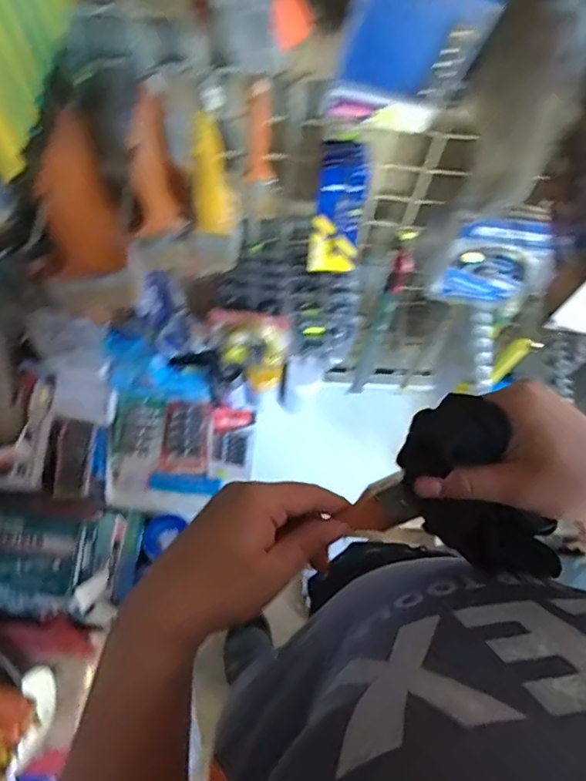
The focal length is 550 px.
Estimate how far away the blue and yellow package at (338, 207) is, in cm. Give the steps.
Edges: (350, 140), (330, 273)
True size: about 15.5 cm
Size in pixels = sqrt((350 - 330)^2 + (273 - 140)^2) = 134 px
Distance = focal length * true size / size in pixels = 550 * 15.5 / 134 = 63.6 cm
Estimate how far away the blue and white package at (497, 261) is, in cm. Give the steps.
Edges: (435, 278), (549, 278)
True size: about 14.1 cm
Size in pixels = 549 - 435 = 114 px
Distance = focal length * true size / size in pixels = 550 * 14.1 / 114 = 68.0 cm
